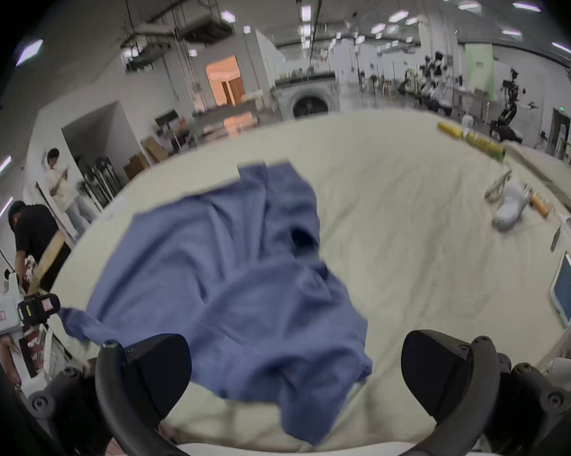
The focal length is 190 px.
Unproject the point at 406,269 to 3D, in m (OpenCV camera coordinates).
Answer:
(0.147, 0.049, 0.198)

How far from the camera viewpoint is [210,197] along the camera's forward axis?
1.324 ft

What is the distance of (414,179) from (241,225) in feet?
1.119

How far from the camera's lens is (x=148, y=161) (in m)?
4.311

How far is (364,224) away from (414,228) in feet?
0.250

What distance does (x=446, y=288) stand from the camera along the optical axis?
0.161 metres

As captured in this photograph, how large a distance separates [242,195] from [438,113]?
16.469ft

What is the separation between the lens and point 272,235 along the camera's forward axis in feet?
0.872

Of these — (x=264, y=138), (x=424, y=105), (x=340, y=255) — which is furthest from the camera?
(x=424, y=105)

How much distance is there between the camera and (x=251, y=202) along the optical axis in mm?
338

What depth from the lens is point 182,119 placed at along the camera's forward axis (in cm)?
165.6

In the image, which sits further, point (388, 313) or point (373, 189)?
point (373, 189)

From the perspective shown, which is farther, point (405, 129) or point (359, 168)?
point (405, 129)

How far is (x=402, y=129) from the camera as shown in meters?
0.536

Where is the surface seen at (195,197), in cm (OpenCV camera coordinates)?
(-21.7, -7.6, 42.6)

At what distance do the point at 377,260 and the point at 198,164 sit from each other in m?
0.759

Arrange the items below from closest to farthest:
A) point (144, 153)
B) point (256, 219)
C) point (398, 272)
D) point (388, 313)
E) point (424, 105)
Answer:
1. point (388, 313)
2. point (398, 272)
3. point (256, 219)
4. point (424, 105)
5. point (144, 153)

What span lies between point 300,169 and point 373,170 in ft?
0.549

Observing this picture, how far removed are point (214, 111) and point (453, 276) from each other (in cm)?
204.9

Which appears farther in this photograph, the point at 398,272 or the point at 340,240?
the point at 340,240

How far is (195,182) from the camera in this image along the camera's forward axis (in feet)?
1.870

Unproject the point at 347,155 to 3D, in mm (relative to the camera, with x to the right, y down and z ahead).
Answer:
(153, -183, 441)

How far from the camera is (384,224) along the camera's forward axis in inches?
10.15
